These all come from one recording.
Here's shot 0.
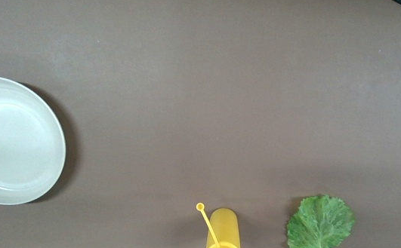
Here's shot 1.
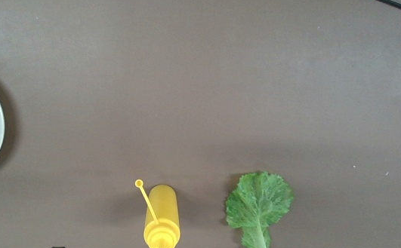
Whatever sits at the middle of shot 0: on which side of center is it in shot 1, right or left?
left
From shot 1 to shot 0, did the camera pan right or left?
left
